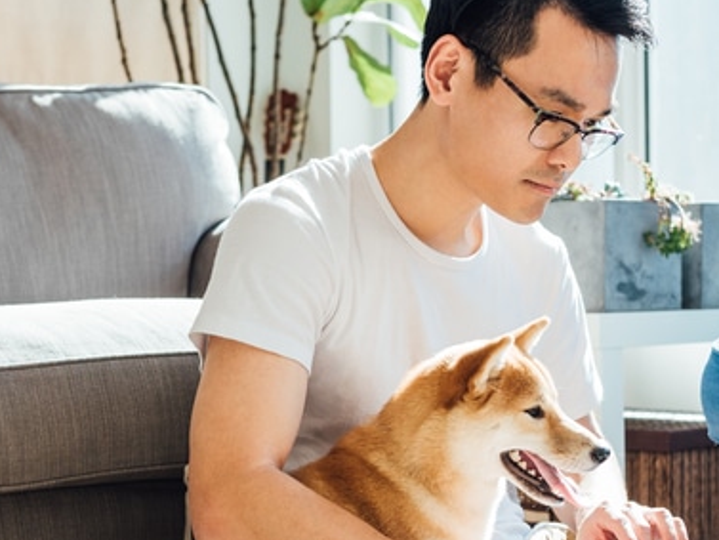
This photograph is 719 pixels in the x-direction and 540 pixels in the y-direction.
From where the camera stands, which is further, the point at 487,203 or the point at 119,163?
the point at 119,163

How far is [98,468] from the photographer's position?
1873 mm

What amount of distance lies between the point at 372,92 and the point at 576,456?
2.49 m

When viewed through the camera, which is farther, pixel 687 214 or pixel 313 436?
pixel 687 214

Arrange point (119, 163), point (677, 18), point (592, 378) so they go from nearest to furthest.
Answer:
point (592, 378), point (119, 163), point (677, 18)

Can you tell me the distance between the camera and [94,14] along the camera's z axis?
4.35 metres

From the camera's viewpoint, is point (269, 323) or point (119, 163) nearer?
point (269, 323)

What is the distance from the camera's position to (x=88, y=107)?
103 inches

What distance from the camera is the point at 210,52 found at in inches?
178

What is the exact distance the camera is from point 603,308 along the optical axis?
2.79 meters

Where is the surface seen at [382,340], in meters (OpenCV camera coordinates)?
(0.03, 0.08, 1.58)

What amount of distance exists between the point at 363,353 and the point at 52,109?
3.95ft

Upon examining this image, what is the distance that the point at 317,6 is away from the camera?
3.70 m

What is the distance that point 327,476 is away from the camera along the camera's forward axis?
1.45m

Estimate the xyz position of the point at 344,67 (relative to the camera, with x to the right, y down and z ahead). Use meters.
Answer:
(-0.05, -0.65, 4.68)

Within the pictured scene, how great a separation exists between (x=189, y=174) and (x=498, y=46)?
119 centimetres

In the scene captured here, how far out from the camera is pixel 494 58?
1.52m

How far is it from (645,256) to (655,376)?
82 centimetres

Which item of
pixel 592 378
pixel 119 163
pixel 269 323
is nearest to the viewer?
pixel 269 323

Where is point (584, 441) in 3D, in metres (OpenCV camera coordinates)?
(0.23, 0.17, 1.44)

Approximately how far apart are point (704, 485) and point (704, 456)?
0.06 meters

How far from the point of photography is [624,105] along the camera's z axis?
385cm

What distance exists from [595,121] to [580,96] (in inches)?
1.4
